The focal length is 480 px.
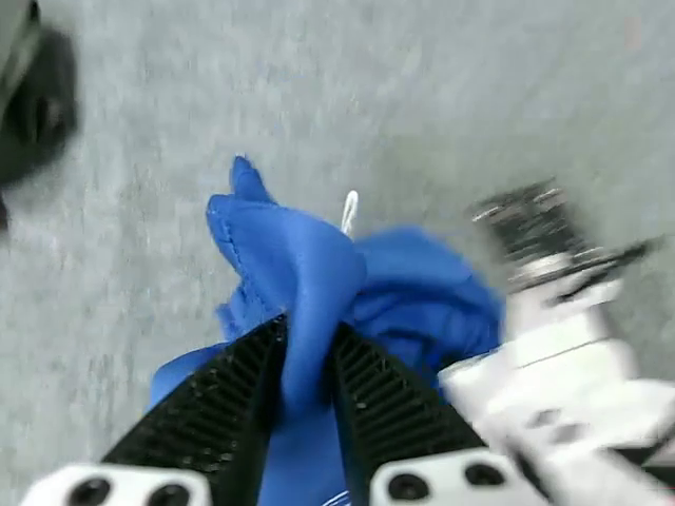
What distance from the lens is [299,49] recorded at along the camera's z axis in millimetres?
308

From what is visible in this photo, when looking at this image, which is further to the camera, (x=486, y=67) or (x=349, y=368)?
(x=486, y=67)

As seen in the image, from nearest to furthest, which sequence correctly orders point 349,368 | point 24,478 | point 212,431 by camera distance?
point 212,431, point 349,368, point 24,478

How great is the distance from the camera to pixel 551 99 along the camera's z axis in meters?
0.30

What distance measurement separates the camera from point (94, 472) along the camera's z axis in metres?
0.07

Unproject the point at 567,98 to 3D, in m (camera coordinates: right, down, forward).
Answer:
(0.154, -0.095, 0.303)

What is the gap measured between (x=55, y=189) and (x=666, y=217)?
375 millimetres

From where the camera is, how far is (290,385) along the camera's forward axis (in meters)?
0.12

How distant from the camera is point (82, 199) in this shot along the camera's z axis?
29.5 centimetres

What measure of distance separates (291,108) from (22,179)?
172mm

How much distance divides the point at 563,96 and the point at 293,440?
27.9 cm

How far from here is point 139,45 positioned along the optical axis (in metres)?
0.31

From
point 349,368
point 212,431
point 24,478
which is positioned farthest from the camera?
point 24,478

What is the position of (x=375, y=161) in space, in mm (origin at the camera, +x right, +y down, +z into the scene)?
(32, -54, 296)

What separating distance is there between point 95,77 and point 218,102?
8.0cm

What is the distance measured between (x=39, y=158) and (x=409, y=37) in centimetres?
24.6

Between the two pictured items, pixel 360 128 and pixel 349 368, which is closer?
pixel 349 368

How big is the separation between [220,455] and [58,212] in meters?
0.26

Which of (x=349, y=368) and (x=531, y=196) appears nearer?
(x=349, y=368)

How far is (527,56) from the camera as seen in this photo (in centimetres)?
30.7

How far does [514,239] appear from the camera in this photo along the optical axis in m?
0.29

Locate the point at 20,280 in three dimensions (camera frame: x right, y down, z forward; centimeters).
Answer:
(-18.3, 1.9, 28.9)

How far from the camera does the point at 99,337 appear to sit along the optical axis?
284 mm
